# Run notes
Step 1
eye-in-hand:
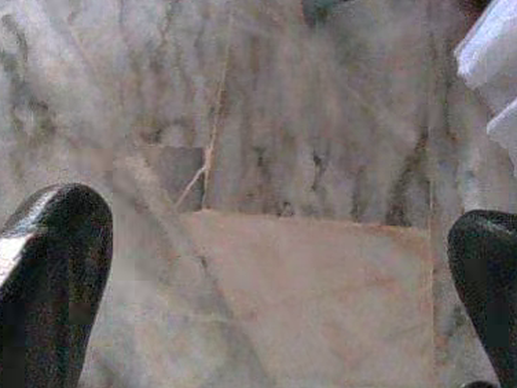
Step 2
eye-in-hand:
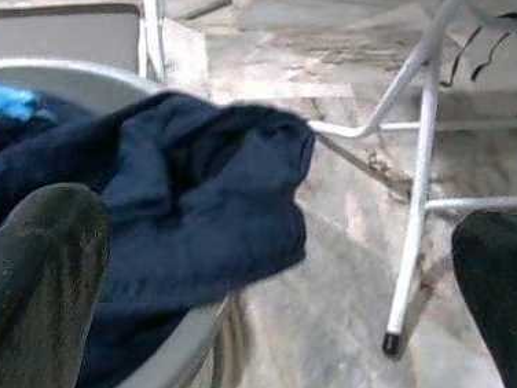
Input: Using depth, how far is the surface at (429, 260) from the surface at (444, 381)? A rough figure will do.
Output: Measured point to point, the surface at (429, 260) and the surface at (444, 381) are 0.25 meters apart.
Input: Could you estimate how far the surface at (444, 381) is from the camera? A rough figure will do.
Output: The estimated depth of the surface at (444, 381) from the camera is 0.92 meters.
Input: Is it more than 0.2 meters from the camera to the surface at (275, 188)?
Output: Yes
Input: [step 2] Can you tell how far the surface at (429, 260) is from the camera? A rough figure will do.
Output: The surface at (429, 260) sits 1.09 meters from the camera.
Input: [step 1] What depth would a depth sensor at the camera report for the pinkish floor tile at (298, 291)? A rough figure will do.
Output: From the look of it, the pinkish floor tile at (298, 291) is 0.74 meters from the camera.
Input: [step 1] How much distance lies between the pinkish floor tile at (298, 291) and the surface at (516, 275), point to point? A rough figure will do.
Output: The distance separating the pinkish floor tile at (298, 291) and the surface at (516, 275) is roughly 0.67 meters.
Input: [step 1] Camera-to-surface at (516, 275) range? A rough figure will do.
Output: In camera coordinates, the surface at (516, 275) has a depth of 0.08 meters.
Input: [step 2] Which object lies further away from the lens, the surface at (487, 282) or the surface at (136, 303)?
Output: Depth comparison of the surface at (487, 282) and the surface at (136, 303): the farther is the surface at (136, 303).
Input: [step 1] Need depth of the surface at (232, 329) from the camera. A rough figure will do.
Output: The surface at (232, 329) sits 0.72 meters from the camera.
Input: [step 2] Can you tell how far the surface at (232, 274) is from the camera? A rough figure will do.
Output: The surface at (232, 274) lies at roughly 0.27 meters from the camera.
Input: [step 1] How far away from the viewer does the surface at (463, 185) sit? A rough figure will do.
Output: Relative to the camera, the surface at (463, 185) sits at a depth of 0.78 meters.
